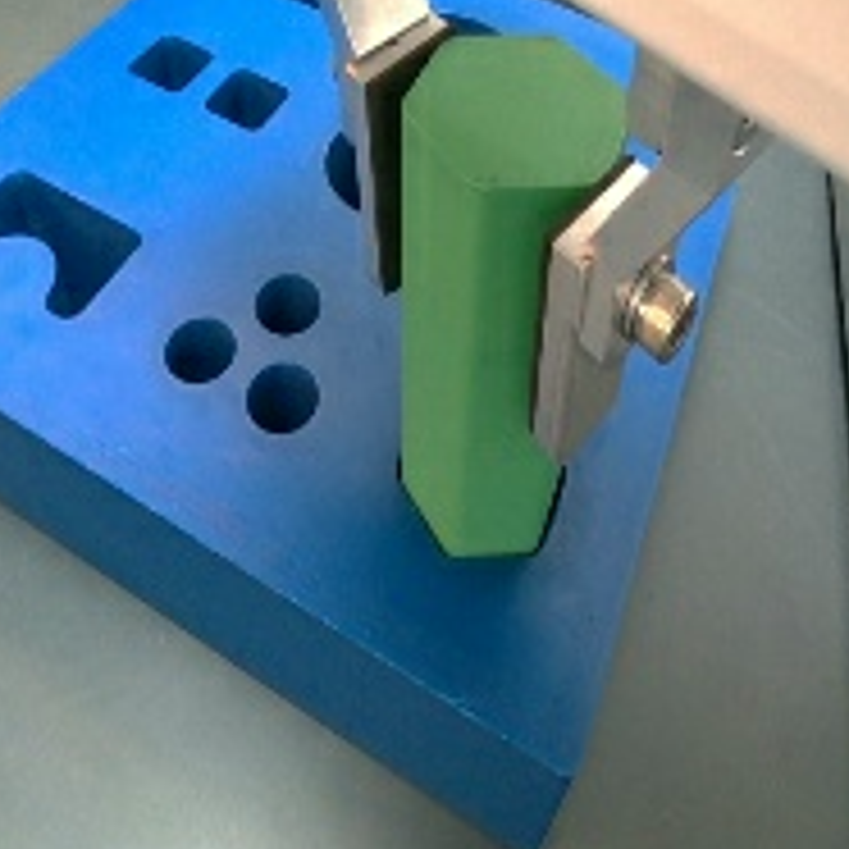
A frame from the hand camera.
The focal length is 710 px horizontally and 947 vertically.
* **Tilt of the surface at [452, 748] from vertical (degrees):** 1 degree
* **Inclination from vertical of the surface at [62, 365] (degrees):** 89 degrees
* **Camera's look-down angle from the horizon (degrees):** 50 degrees
